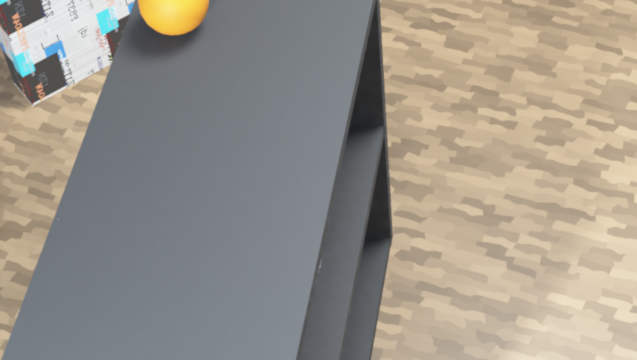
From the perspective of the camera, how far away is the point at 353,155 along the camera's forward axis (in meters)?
1.425

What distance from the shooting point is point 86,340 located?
1065 millimetres

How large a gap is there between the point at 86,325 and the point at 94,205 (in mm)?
121

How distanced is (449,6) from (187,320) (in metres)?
0.911

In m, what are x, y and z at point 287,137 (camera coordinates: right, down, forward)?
(-0.027, -0.037, 1.184)

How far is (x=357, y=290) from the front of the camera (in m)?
1.556

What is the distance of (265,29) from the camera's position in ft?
4.174

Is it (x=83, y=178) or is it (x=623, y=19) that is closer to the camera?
(x=83, y=178)

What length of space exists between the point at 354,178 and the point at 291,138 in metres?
0.233

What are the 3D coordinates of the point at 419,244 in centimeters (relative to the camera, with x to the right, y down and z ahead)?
(11.9, 7.6, 160.9)

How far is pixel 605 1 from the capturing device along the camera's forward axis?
6.057 feet

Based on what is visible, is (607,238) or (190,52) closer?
(190,52)

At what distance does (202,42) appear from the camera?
1.268m

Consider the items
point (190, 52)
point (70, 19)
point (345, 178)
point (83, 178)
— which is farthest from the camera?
point (70, 19)

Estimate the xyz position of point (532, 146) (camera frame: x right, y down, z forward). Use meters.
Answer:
(0.265, -0.041, 1.693)

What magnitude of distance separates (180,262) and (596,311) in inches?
23.79

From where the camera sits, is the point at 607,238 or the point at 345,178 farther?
the point at 607,238

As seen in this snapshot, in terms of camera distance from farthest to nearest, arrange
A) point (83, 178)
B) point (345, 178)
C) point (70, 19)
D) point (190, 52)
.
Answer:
point (70, 19) → point (345, 178) → point (190, 52) → point (83, 178)

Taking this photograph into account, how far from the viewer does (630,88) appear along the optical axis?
5.714 feet

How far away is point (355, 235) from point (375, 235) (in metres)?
0.244

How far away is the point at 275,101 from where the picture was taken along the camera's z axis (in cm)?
121.3

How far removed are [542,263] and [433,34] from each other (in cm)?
40.0

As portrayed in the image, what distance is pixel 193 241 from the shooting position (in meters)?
1.120
